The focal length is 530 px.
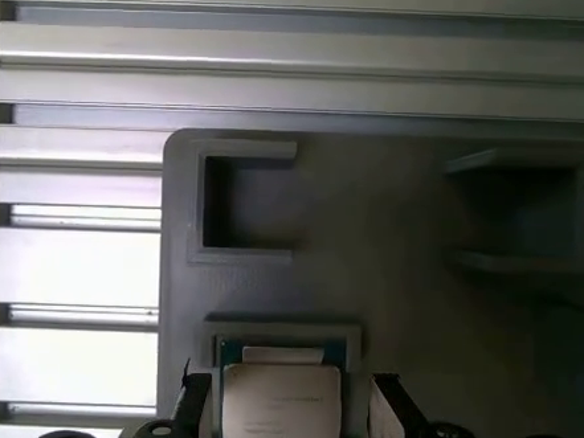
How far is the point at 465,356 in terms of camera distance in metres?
0.206

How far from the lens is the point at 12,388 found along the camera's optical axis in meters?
0.199

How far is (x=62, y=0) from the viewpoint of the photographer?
0.653 ft

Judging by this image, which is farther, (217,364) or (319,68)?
(319,68)

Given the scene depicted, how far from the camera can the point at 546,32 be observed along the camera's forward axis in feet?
0.703

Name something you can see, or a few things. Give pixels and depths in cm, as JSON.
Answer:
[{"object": "cpu", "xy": [281, 412], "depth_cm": 18.5}]

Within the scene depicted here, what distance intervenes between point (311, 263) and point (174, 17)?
0.110 m

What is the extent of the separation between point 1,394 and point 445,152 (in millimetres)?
199

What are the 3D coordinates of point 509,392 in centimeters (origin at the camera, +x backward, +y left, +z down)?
(-20.7, -8.4, 6.7)

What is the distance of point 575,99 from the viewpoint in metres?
0.215

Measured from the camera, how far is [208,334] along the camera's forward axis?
0.190m

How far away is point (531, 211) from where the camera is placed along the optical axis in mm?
195

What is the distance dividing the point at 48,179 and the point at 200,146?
78mm

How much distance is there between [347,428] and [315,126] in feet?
0.386

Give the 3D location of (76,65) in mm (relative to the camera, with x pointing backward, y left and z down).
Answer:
(-200, 85, -60)

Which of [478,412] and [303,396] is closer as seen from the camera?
[303,396]

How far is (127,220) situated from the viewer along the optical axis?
0.202m
